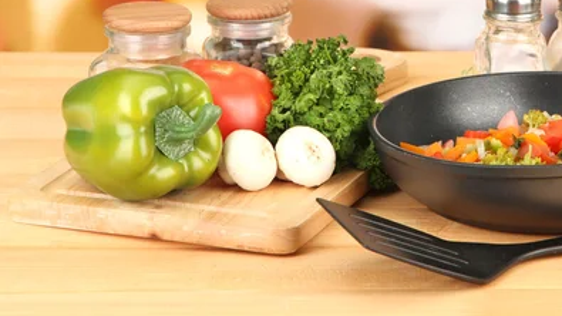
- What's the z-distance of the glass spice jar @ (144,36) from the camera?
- 4.1ft
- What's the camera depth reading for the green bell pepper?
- 3.7ft
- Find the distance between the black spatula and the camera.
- 3.5ft
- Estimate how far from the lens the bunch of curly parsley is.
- 3.9ft
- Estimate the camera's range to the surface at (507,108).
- 4.1ft
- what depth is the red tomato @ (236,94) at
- 4.0ft
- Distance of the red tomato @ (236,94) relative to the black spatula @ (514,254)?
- 0.8ft
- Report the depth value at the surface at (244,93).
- 4.0ft
